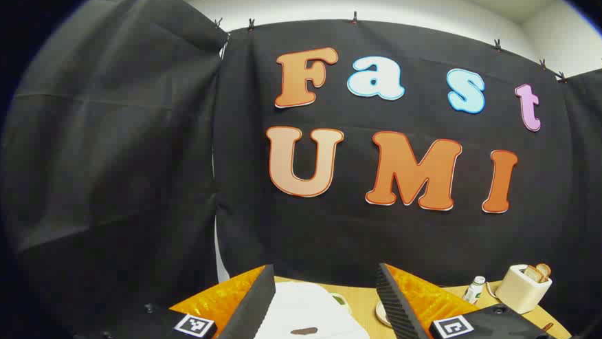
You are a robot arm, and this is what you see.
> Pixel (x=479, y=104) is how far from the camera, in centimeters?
66.5 centimeters.
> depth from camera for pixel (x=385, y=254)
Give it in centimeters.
73.3 centimeters.
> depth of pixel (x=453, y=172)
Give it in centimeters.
66.9 centimeters.
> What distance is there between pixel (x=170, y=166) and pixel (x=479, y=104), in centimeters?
131.4 centimeters.
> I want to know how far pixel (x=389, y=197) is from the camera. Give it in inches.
29.4 inches.
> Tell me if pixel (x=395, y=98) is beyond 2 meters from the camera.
No.
